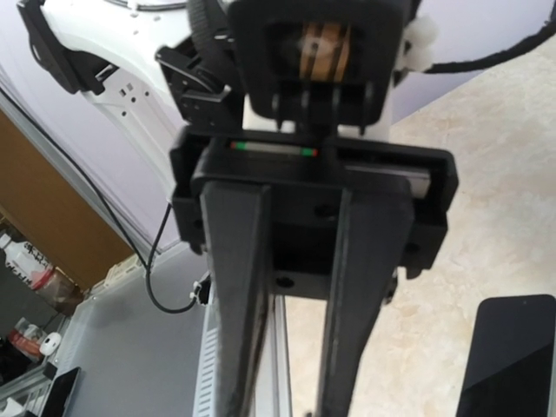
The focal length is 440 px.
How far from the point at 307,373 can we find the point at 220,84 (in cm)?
31.5

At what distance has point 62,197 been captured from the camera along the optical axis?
1.508 meters

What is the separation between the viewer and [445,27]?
0.679 m

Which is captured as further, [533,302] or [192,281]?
[192,281]

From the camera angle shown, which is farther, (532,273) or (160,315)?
(160,315)

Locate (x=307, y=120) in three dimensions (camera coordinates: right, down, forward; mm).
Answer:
(9, -22, 109)

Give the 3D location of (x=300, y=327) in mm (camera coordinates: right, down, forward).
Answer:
(30, 137, 498)

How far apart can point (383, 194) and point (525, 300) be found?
29.1cm

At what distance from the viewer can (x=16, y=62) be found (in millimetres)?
683

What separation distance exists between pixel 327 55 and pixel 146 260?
0.862m

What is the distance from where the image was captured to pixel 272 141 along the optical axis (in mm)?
150

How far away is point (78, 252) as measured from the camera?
1627 mm

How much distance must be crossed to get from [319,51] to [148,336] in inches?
26.25

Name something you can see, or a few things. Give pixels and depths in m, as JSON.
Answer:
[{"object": "dark phone", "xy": [508, 356], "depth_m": 0.316}]

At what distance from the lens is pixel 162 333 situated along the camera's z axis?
2.162ft

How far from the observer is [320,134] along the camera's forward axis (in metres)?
0.151

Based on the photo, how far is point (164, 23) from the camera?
284 mm
